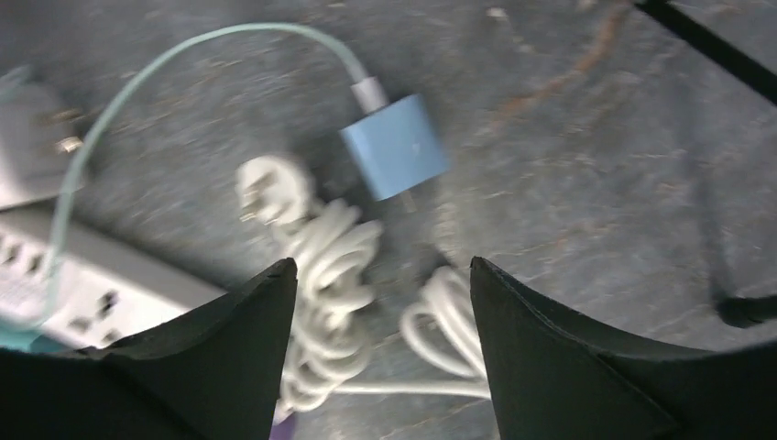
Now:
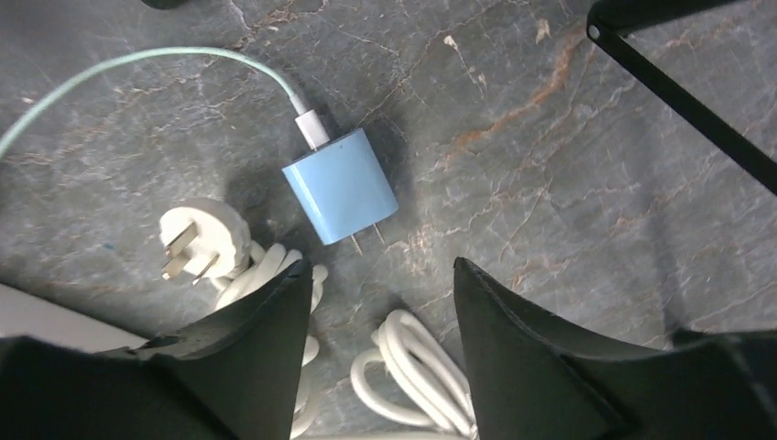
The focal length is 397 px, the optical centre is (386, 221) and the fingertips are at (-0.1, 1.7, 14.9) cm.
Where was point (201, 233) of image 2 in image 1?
[267, 191]
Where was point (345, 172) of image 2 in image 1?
[398, 136]
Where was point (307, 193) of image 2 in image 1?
[363, 153]
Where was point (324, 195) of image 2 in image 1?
[379, 156]
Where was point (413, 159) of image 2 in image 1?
[460, 124]
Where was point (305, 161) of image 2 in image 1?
[362, 125]
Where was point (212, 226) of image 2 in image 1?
[277, 186]
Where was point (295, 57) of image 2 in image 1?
[357, 30]
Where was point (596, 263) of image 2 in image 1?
[638, 228]
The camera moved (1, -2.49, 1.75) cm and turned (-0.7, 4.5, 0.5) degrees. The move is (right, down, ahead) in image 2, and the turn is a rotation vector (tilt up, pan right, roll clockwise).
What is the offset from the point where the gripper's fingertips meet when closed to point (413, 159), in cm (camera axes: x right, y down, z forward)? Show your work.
Match in image 1: (460, 124)
Lens distortion: small
Corrected for the turn = (460, 124) rotated by (0.7, -4.5, -0.5) degrees = (427, 119)
Disparity in y = 119 - 159 = -40 px
Pixels from centre = 119 - 221 = -102 px
Depth = (focal length * move down - pixels from centre * move ahead) / disparity = (397 * (-2.49) - (-102) * 1.75) / (-40) = (-988.53 - (-178.5)) / (-40) = -810.03 / (-40) = 20.3 cm
Right of the camera = (x - centre x) * depth / focal length = (413 - 386) * 20.3 / 397 = 1.4 cm
Down from the camera = (y - centre y) * depth / focal length = (159 - 221) * 20.3 / 397 = -3.2 cm
Offset = (right, down, depth) - fingertips = (1.4, -3.2, 20.3) - (-0.1, 1.7, 14.9) = (1.5, -4.9, 5.4) cm
Between the fingers? no
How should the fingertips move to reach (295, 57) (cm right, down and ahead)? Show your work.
Match in image 1: (357, 30)
Lens distortion: small
Corrected for the turn = (357, 30) rotated by (0.7, -4.5, -0.5) degrees = (323, 23)
Disparity in y = 23 - 57 = -34 px
Pixels from centre = 23 - 221 = -198 px
Depth = (focal length * move down - pixels from centre * move ahead) / disparity = (397 * (-2.49) - (-198) * 1.75) / (-34) = (-988.53 - (-346.5)) / (-34) = -642.03 / (-34) = 18.9 cm
Right of the camera = (x - centre x) * depth / focal length = (295 - 386) * 18.9 / 397 = -4.3 cm
Down from the camera = (y - centre y) * depth / focal length = (57 - 221) * 18.9 / 397 = -7.8 cm
Offset = (right, down, depth) - fingertips = (-4.3, -7.8, 18.9) - (-0.1, 1.7, 14.9) = (-4.2, -9.5, 4.0) cm
Between the fingers? no
